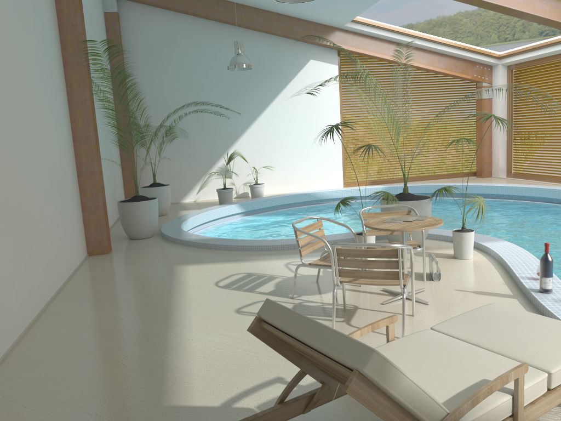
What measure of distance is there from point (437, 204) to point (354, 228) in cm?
310

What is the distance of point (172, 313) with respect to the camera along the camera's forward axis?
4.50m

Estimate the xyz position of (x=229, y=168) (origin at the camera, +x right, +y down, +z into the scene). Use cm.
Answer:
(-133, -110, 1261)

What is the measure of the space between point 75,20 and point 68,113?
4.14 ft

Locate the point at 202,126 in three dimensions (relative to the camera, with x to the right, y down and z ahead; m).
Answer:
(-1.97, -2.14, 12.33)

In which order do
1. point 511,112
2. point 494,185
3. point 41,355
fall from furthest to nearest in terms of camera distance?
point 511,112, point 494,185, point 41,355

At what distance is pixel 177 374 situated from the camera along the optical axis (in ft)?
10.9

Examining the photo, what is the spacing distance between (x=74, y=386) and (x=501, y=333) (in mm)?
2694

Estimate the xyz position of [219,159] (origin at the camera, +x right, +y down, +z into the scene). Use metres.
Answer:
(-1.58, -1.31, 12.53)

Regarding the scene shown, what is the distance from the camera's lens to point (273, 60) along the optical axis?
12451 mm

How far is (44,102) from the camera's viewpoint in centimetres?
557

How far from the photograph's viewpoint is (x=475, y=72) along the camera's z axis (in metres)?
13.2

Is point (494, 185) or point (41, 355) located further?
point (494, 185)

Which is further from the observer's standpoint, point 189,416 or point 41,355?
point 41,355

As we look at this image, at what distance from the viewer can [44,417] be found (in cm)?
290

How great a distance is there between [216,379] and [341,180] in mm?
10419

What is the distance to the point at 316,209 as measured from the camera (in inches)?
462

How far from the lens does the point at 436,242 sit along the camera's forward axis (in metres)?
6.58

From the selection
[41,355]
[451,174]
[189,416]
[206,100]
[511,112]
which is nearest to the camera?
[189,416]

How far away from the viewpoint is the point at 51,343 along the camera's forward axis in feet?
13.1

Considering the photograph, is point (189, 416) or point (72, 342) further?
point (72, 342)

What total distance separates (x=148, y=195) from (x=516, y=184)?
330 inches

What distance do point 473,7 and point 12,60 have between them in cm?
1736
